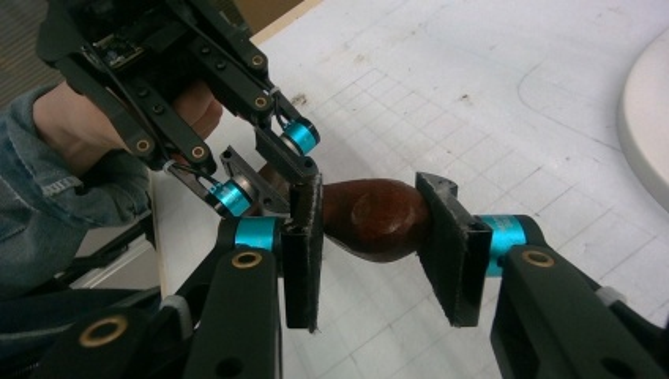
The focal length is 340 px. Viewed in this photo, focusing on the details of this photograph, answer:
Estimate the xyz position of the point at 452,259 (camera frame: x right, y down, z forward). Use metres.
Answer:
(0.028, 0.017, 0.082)

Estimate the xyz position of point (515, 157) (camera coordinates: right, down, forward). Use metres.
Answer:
(0.106, -0.019, 0.201)

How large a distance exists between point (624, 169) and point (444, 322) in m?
0.12

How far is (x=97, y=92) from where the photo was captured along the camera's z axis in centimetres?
14.5

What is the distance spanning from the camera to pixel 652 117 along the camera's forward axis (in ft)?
0.56

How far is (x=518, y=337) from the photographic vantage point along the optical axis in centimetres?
6.7

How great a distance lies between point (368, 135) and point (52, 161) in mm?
218

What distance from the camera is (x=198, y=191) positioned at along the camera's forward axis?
15.1 cm

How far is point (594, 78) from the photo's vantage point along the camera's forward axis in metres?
0.21

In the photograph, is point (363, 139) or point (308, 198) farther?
point (363, 139)

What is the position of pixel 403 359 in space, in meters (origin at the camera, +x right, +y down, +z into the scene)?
(0.032, 0.080, 0.160)

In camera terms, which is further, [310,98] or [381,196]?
[310,98]

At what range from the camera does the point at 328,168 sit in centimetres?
25.8

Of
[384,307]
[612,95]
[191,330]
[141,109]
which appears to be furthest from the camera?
[612,95]

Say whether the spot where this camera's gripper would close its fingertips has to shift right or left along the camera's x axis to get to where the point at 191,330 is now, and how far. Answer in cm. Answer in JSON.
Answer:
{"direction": "left", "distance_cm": 3.6}

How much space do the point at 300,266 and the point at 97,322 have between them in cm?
3.7

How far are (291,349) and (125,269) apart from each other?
1.45 metres

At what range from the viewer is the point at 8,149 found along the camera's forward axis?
0.23m

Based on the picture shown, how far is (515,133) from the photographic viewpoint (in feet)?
0.69

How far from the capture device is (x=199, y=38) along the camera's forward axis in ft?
0.53

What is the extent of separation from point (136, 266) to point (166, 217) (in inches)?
49.30

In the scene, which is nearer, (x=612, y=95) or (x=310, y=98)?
(x=612, y=95)

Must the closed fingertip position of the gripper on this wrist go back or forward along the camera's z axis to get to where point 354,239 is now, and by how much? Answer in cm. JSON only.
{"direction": "back", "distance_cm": 1.8}

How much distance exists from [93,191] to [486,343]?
0.884ft

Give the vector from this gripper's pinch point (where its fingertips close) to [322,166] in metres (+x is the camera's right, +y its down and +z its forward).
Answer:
(-0.018, -0.023, 0.151)

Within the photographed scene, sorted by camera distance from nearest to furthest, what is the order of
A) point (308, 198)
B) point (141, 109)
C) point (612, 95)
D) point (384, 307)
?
point (308, 198) < point (141, 109) < point (384, 307) < point (612, 95)

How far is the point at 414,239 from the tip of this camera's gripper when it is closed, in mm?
24
